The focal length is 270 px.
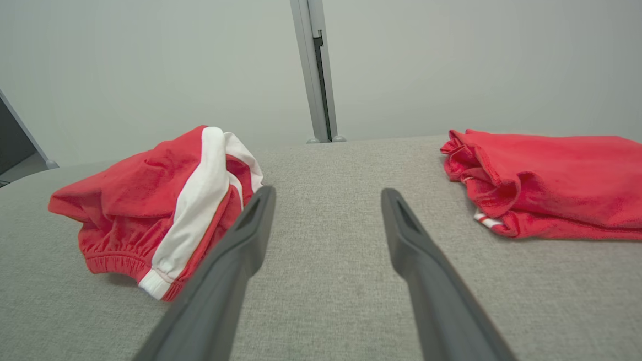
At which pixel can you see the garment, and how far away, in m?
(161, 205), 0.206 m

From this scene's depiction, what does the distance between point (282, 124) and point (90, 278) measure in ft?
1.809

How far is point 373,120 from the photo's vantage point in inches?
26.98

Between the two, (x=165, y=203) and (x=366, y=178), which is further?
(x=366, y=178)

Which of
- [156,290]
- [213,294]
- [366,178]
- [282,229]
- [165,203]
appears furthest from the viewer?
[366,178]

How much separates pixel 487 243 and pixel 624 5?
671mm

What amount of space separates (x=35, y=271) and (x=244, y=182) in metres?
0.222

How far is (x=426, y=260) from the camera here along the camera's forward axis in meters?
0.074

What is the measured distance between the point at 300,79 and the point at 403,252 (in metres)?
0.638

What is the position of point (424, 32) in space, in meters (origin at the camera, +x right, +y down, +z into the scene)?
(0.221, -0.318, 0.564)

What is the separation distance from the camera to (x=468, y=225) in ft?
0.745

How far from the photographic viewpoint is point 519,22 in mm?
524

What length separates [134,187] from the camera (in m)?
0.205

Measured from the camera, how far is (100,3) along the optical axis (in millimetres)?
636

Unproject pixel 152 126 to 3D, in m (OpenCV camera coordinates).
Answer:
(-0.491, -0.159, 0.798)

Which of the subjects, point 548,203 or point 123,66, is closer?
point 548,203

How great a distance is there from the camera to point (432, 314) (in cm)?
6.3

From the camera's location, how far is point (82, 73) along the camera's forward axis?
743 millimetres
